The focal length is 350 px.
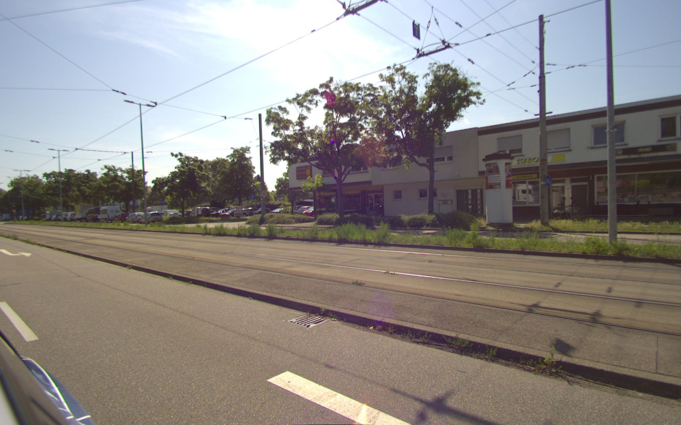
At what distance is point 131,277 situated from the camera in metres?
8.81

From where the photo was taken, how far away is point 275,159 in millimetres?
26935

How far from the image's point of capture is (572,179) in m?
25.8

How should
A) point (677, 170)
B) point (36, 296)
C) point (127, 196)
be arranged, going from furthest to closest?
1. point (127, 196)
2. point (677, 170)
3. point (36, 296)

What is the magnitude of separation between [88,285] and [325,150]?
23551 millimetres

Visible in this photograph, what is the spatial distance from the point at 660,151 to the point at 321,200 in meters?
29.3

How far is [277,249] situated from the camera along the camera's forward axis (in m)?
13.0

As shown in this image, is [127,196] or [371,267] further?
[127,196]

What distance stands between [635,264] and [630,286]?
8.07 ft

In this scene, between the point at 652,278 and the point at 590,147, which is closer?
the point at 652,278

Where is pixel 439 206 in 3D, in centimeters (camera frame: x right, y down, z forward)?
(927, -45, 3157)

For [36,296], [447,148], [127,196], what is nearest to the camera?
[36,296]

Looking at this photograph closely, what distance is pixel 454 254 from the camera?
10.1 meters

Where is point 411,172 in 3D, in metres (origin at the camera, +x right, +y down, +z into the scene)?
(6.68, -3.32, 31.03)

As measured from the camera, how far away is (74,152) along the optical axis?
22.5 meters

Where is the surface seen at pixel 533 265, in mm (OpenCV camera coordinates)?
(4507, 1191, 8021)

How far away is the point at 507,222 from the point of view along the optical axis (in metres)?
19.8

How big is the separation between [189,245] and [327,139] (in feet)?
41.9

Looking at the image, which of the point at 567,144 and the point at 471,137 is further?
the point at 471,137

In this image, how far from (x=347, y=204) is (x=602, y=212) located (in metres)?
27.2

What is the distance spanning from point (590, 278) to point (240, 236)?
15223 mm

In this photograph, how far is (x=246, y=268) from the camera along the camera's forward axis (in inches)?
356

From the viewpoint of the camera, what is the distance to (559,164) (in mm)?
23806
